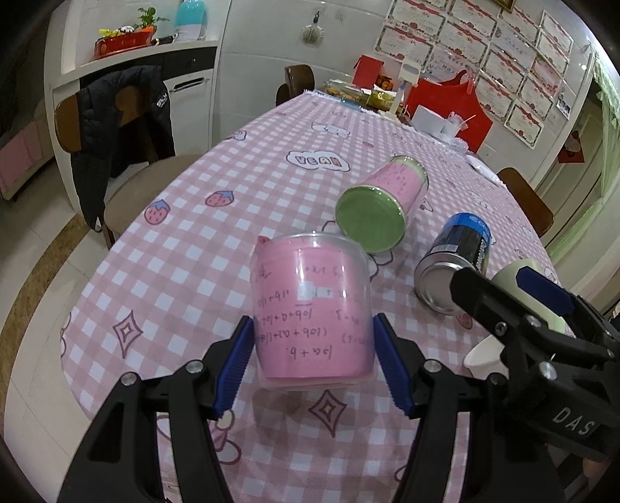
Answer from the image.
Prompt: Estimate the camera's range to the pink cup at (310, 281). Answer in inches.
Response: 3.9 inches

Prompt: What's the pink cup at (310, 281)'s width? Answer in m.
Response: 0.053 meters

